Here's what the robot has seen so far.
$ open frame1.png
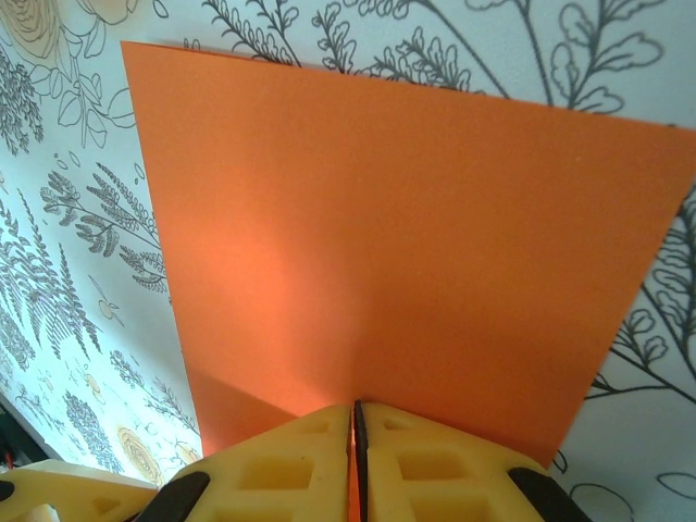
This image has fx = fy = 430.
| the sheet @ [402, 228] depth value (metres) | 0.068 |
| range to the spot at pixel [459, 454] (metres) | 0.069 |
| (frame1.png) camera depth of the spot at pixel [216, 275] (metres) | 0.104 |
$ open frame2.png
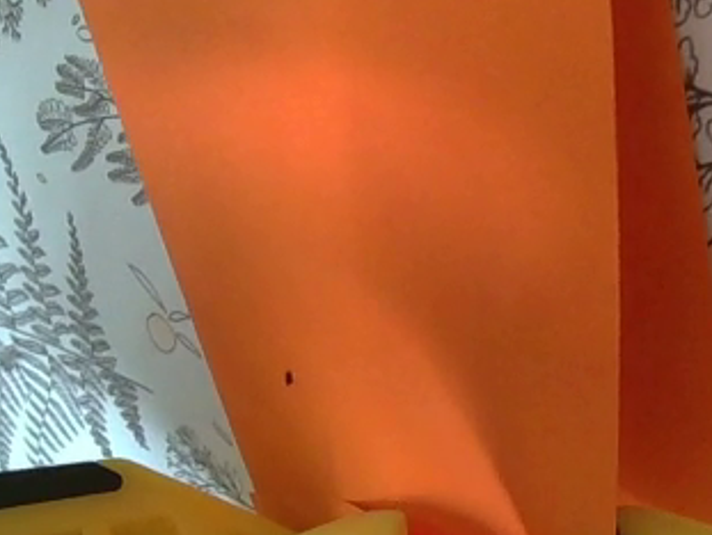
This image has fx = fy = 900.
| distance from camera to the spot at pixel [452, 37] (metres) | 0.096 |
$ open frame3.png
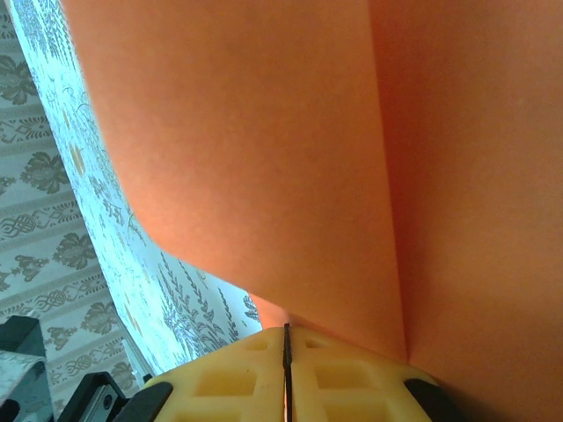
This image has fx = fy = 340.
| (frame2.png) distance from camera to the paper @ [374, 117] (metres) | 0.109 |
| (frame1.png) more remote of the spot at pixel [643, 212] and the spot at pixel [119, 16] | spot at pixel [119, 16] |
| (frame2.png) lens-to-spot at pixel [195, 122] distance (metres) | 0.140 |
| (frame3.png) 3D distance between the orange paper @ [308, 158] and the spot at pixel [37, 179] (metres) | 0.624 |
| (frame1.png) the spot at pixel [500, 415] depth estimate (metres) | 0.071 |
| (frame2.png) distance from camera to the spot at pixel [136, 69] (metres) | 0.146 |
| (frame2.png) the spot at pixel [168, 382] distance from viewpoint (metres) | 0.176 |
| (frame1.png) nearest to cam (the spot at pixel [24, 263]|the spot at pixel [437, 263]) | spot at pixel [437, 263] |
